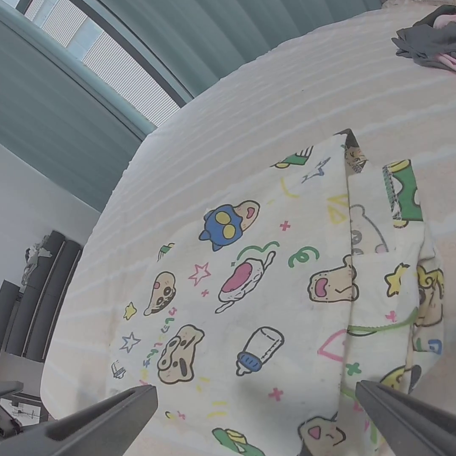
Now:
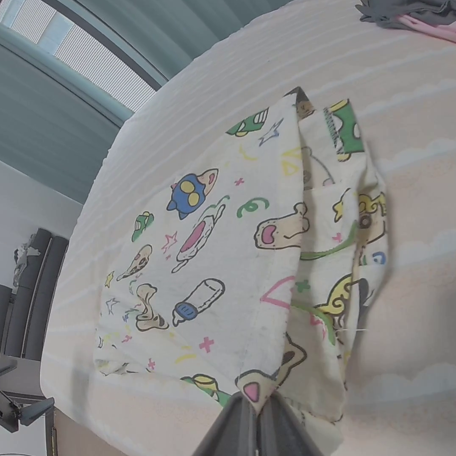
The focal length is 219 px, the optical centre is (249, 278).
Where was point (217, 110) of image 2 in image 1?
[248, 138]
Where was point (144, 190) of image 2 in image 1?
[167, 213]
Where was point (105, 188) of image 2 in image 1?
[124, 202]
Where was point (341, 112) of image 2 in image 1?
[402, 175]
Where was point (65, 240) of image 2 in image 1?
[79, 246]
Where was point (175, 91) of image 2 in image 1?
[201, 110]
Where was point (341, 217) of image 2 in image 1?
[397, 294]
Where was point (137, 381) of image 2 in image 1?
[154, 422]
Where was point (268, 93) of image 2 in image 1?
[304, 126]
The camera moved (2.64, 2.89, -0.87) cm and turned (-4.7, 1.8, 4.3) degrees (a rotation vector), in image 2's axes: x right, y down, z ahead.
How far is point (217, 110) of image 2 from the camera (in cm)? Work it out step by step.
Match in image 1: (248, 138)
Lens distortion: too large to triangulate
Depth by eye: about 33.3 cm
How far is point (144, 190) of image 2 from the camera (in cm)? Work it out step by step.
Match in image 1: (167, 213)
Lens distortion: too large to triangulate
Depth by eye: about 37.5 cm
